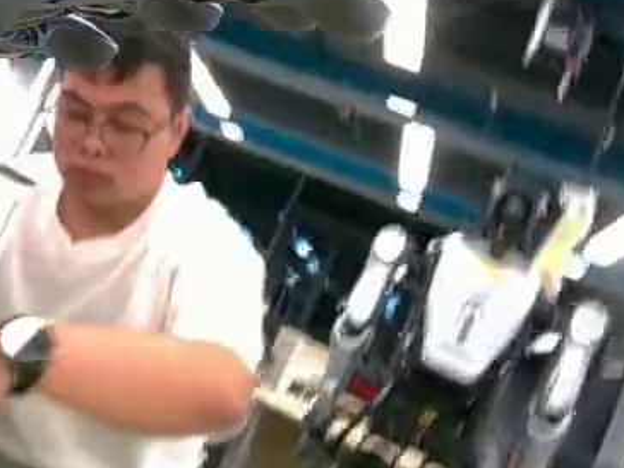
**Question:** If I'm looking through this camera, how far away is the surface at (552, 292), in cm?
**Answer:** 206.5

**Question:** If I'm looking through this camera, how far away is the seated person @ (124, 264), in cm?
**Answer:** 89.0

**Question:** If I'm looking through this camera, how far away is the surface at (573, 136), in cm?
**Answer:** 382.1

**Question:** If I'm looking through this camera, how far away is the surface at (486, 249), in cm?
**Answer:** 211.4

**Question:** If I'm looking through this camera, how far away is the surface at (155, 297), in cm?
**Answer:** 88.8

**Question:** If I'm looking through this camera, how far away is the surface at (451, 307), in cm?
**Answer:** 201.6

